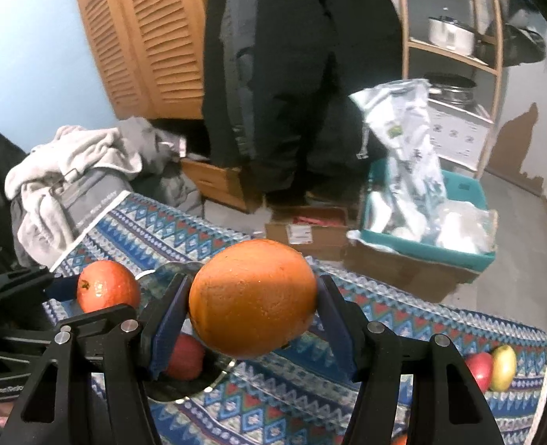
**Question:** What's the 3D distance the orange at pixel (253,298) to the tangerine at pixel (107,286)?
(1) 0.9 inches (2) 8.0 inches (3) 1.8 inches (4) 3.8 inches
**Answer:** 4

**Question:** closer to camera: the orange at pixel (253,298) or the tangerine at pixel (107,286)?
(1) the orange (2) the tangerine
**Answer:** 1

**Question:** Is the point at (261,17) nearer to the point the photo was taken from than the red apple at pixel (184,357)?
(1) No (2) Yes
**Answer:** 1

**Question:** Distance from camera to the point at (157,118): does it exceed 60 inches?
(1) No (2) Yes
**Answer:** 1

**Question:** At what distance from the camera does the point at (409,382) appear?
(1) 10.1 inches (2) 5.2 inches (3) 19.8 inches (4) 2.6 inches
**Answer:** 1

**Question:** how much farther is the point at (83,61) compared to the point at (149,280)
(1) 7.7 inches (2) 11.5 inches
**Answer:** 2

